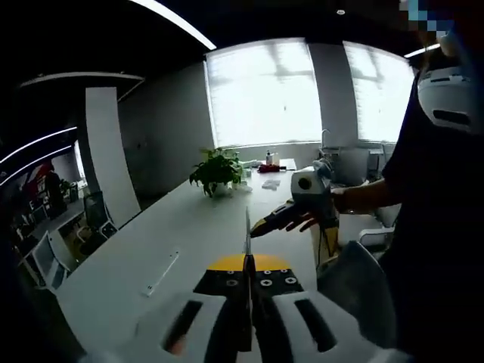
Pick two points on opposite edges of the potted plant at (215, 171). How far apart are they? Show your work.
Physical size ≈ 33.2 cm
Endpoints: (199, 164), (240, 182)
Apparent size = √((240 − 199)² + (182 − 164)²) = 45 px
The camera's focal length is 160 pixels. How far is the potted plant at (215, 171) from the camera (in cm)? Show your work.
Depth = focal length × physical size / apparent size = 160 × 33.2 / 45 = 118.0 cm
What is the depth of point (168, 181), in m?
3.03
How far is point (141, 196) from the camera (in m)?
3.35
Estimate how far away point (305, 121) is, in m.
2.21
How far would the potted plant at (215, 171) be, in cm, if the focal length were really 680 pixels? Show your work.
Depth = focal length × physical size / apparent size = 680 × 33.2 / 45 = 501.7 cm
